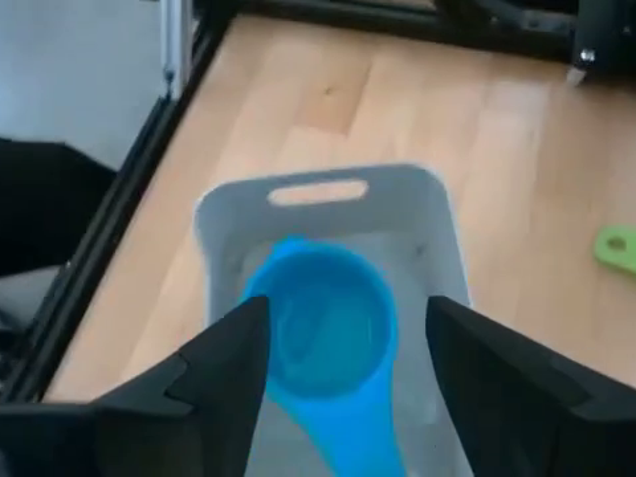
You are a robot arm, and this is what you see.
More than 40 cm between the camera and the point at x=115, y=298? Yes or no?
no

Judge whether the point at x=575, y=223 lies more than 20 cm away from the camera. Yes or no?
yes

What depth would a depth sensor at the camera report for the point at x=84, y=335?
roughly 29.2 cm

What distance is the point at x=520, y=56 from the camera at?
roughly 34.2 cm

Quick one: depth of the point at x=157, y=266?
roughly 30.6 cm

How far apart are the point at x=549, y=252 and the point at x=575, y=223 in real space, point to point?
roughly 2.9 cm

